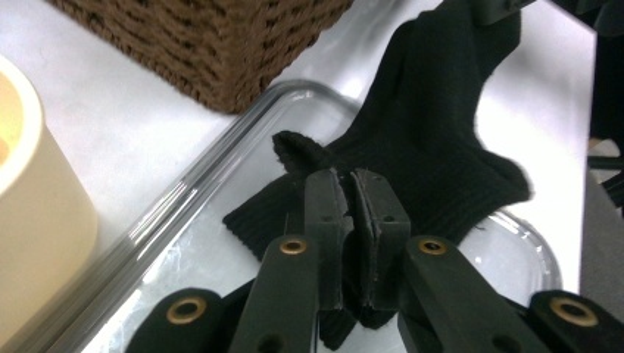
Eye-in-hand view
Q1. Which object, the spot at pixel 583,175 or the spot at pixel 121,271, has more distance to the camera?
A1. spot at pixel 583,175

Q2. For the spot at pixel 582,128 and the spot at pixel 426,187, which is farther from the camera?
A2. spot at pixel 582,128

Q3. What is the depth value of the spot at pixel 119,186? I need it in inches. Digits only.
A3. 5.5

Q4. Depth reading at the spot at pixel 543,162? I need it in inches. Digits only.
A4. 9.3

